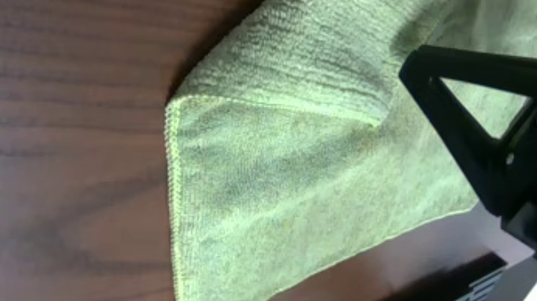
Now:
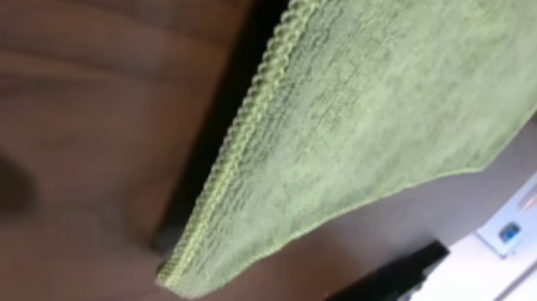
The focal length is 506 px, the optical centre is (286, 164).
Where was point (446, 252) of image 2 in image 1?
[502, 263]
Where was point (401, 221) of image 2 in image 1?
[404, 236]
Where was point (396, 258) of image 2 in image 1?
[433, 274]
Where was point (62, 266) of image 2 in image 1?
[23, 280]
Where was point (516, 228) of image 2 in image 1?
out of view
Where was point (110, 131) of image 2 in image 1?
[16, 189]
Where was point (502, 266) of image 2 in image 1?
out of view
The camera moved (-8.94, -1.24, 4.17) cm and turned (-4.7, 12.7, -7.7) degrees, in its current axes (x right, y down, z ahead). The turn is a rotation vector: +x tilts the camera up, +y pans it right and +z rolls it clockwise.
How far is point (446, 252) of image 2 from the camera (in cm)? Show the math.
Same point in image 1: (502, 263)
Lens distortion: small
Corrected for the turn = (502, 263) rotated by (4.7, -12.7, 7.7) degrees = (366, 234)
Disparity in x = 366 − 446 = -80 px
Pixels from centre = 366 − 286 = 80 px
Depth = (focal length × move right − pixels from centre × move ahead) / disparity = (506 × (-8.94) − 80 × 4.17) / (-80) = (-4523.64 − 333.6) / (-80) = -4857.24 / (-80) = 60.7 cm
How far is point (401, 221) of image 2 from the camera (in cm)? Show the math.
Same point in image 1: (404, 236)
Lens distortion: small
Corrected for the turn = (404, 236) rotated by (4.7, -12.7, 7.7) degrees = (282, 200)
Disparity in x = 282 − 401 = -119 px
Pixels from centre = 282 − 286 = -4 px
Depth = (focal length × move right − pixels from centre × move ahead) / disparity = (506 × (-8.94) − (-4) × 4.17) / (-119) = (-4523.64 − (-16.68)) / (-119) = -4506.96 / (-119) = 37.9 cm
